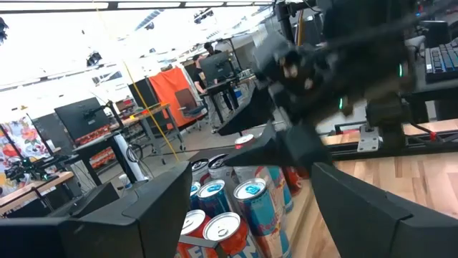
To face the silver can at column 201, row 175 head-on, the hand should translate 7 cm left and 18 cm down.
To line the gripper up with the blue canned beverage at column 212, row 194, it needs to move 4 cm left.
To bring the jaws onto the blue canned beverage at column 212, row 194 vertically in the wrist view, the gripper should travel 17 cm down.
